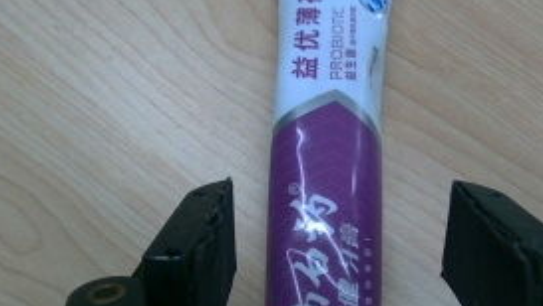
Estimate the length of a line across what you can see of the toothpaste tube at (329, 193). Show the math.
Actual size ≈ 2.8 cm
Opposite edges: (270, 192), (381, 195)
Size in pixels = √((381 - 270)² + (195 - 192)²) = 111 px
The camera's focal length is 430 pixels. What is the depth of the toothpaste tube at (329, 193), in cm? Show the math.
Depth = focal length × actual size / size in pixels = 430 × 2.8 / 111 = 10.8 cm
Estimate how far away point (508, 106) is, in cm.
15.8
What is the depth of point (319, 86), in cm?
13.4
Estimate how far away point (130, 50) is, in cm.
15.6
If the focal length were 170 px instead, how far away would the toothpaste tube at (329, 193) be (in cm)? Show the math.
Depth = focal length × actual size / size in pixels = 170 × 2.8 / 111 = 4.3 cm
